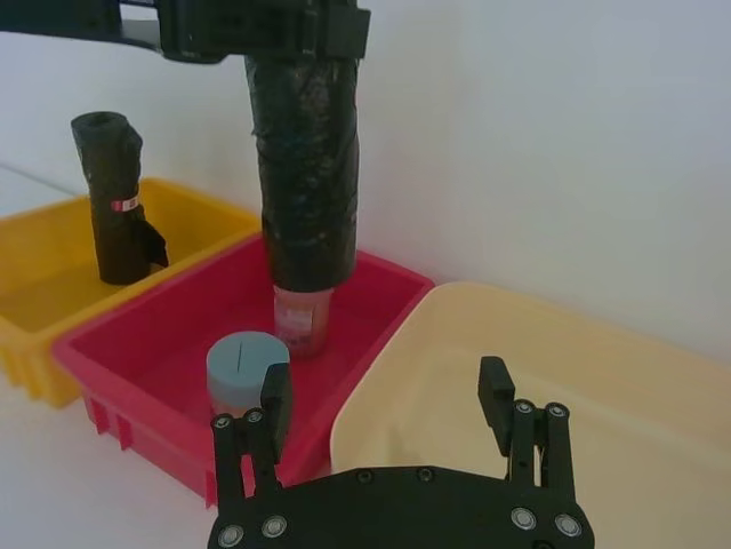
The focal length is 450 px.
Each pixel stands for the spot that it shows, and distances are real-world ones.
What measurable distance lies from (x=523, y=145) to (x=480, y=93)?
0.181 feet

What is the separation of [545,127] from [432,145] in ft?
0.309

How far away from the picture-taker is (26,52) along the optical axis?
0.552 m

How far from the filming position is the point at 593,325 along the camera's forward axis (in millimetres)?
381

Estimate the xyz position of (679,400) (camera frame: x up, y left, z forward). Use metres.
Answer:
(-0.105, -0.261, 0.372)

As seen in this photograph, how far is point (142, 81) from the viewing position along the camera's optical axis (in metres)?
0.500

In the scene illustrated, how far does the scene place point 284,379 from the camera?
163 millimetres

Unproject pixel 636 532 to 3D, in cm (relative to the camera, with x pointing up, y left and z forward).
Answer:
(-17.9, -18.7, 30.9)

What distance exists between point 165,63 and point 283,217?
1.243 ft

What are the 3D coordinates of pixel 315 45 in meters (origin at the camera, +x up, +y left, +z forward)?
(0.084, 0.019, 0.163)

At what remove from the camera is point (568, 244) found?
1.265 ft

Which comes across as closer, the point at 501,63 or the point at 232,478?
the point at 232,478

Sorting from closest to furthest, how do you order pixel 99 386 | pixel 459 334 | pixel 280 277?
pixel 280 277
pixel 99 386
pixel 459 334

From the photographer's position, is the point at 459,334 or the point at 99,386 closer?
the point at 99,386

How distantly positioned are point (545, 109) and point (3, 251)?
486mm

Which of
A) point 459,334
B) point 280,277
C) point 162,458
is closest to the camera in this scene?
point 280,277

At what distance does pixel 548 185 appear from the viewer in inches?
14.60

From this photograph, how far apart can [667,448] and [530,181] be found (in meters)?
0.253

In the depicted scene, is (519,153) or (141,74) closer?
(519,153)

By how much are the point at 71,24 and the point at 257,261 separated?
307mm

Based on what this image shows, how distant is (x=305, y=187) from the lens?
200 mm

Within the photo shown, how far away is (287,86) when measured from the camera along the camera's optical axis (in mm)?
178

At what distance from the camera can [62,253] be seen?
45.4 cm
